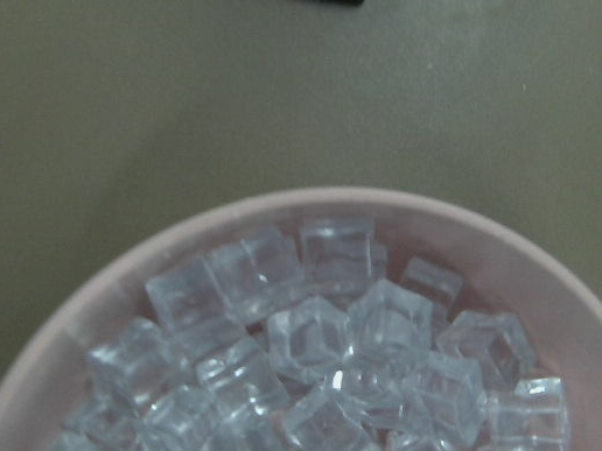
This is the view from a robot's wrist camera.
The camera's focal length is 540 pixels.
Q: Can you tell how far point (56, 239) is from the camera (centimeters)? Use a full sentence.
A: Point (56, 239) lies at roughly 23.0 cm from the camera.
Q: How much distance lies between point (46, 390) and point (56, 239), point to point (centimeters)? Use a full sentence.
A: The actual distance between point (46, 390) and point (56, 239) is close to 9.6 cm.
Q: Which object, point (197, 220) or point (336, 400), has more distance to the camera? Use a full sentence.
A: Depth comparison of point (197, 220) and point (336, 400): the farther is point (336, 400).
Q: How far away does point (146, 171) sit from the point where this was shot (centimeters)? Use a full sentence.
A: The picture puts point (146, 171) at a depth of 23.5 cm.
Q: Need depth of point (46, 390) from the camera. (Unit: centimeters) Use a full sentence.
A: Measured from the camera, point (46, 390) is 15.0 cm away.
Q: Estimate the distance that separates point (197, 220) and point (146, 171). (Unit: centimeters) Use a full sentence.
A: A string stretched from point (197, 220) to point (146, 171) would measure 10.8 cm.
